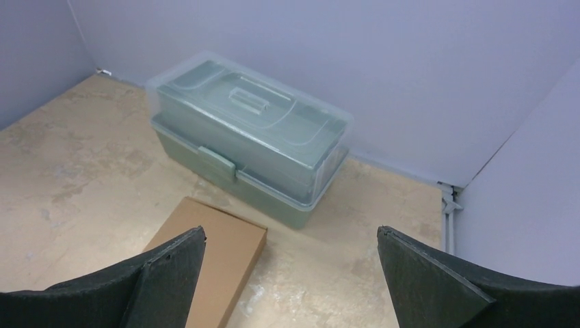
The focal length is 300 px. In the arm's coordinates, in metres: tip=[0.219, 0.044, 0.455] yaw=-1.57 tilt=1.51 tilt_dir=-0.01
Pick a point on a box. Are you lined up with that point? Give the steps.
Box: pixel (254, 134)
Where the gripper would land if lowered vertically: below the picture
Gap right in the picture ≈ -0.046 m
Gap up in the picture ≈ 0.315 m
Picture right, in the arm's axes = (cos(yaw), sin(yaw)) = (cos(-1.57), sin(-1.57)) = (0.001, -1.000)
Picture up, in the arm's axes = (-sin(yaw), cos(yaw)) = (1.000, 0.001)
Move = gap right * picture right + gap up * picture up = -0.046 * (0.001, -1.000) + 0.315 * (1.000, 0.001) = (0.315, 0.046) m
Target = tip + move = (0.219, 0.044) + (0.315, 0.046) = (0.534, 0.090) m
Length of the move = sqrt(0.315^2 + 0.046^2) = 0.318 m
Lined up (within 0.02 m)? 0.318 >= 0.02, so no
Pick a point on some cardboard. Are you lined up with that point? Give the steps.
Cardboard: pixel (236, 236)
Where the gripper would land if lowered vertically: below the picture
Gap right in the picture ≈ -0.071 m
Gap up in the picture ≈ 0.188 m
Picture right, in the arm's axes = (cos(yaw), sin(yaw)) = (cos(-1.57), sin(-1.57)) = (0.001, -1.000)
Picture up, in the arm's axes = (-sin(yaw), cos(yaw)) = (1.000, 0.001)
Move = gap right * picture right + gap up * picture up = -0.071 * (0.001, -1.000) + 0.188 * (1.000, 0.001) = (0.188, 0.071) m
Target = tip + move = (0.219, 0.044) + (0.188, 0.071) = (0.407, 0.115) m
Length of the move = sqrt(0.188^2 + 0.071^2) = 0.201 m
Lined up (within 0.02 m)? 0.201 >= 0.02, so no
